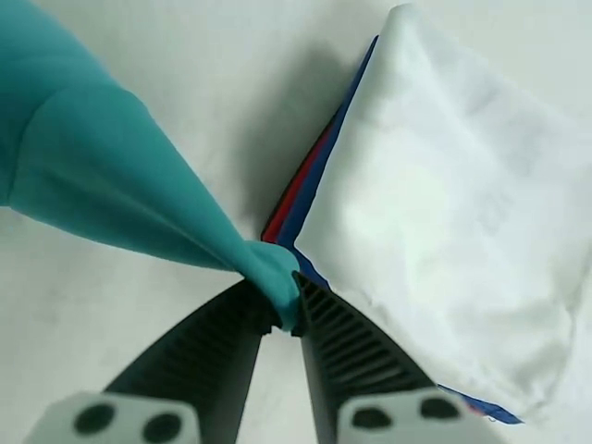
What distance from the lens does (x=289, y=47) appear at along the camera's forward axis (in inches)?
8.97

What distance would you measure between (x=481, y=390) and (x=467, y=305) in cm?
3.7

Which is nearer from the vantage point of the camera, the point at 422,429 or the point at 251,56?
the point at 422,429

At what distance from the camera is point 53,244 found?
207mm

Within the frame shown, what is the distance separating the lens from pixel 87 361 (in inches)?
8.40

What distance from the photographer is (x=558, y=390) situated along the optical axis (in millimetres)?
176

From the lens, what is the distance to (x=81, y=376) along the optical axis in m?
0.21

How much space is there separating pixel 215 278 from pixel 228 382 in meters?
0.14

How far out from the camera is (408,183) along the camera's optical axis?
0.17m

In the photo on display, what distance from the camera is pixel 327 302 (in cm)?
11.8

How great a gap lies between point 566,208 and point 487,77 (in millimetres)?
76

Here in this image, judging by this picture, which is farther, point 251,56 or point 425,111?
point 251,56

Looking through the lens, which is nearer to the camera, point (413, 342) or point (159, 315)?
point (413, 342)

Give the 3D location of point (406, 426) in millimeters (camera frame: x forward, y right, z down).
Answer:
(71, 17, 35)

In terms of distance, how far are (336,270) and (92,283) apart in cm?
13.6

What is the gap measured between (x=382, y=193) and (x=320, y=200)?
25mm

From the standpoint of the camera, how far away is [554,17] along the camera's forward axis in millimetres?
263

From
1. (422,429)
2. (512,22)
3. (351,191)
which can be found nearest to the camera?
(422,429)

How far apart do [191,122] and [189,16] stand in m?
0.05

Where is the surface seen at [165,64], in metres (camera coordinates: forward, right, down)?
(0.214, -0.072, -0.081)

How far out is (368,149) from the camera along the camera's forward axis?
0.540 feet

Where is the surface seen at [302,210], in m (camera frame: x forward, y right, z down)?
(0.186, -0.001, -0.005)

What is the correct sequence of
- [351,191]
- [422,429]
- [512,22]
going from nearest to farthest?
[422,429], [351,191], [512,22]
